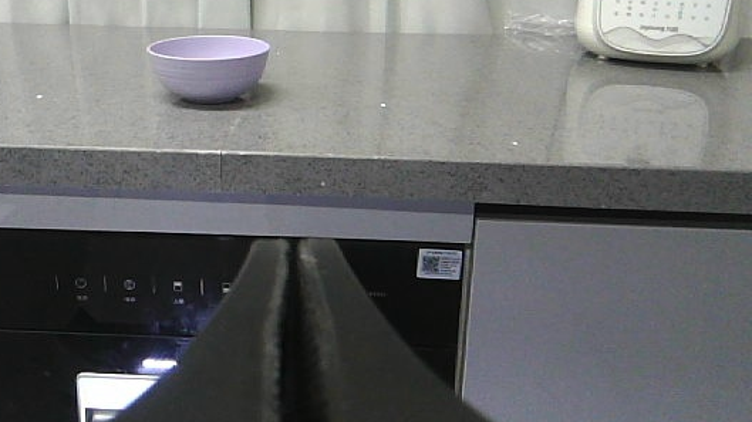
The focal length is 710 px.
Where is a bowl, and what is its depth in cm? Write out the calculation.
Location: (209, 70)
Endpoints: (155, 69), (263, 69)
Apparent size = 263 - 155 = 108 px
True size ≈ 11.3 cm
Depth = focal length · true size / apparent size = 710 · 11.3 / 108 = 74.3 cm
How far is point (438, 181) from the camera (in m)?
0.61
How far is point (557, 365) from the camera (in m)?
0.68
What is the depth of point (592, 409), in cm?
68.6
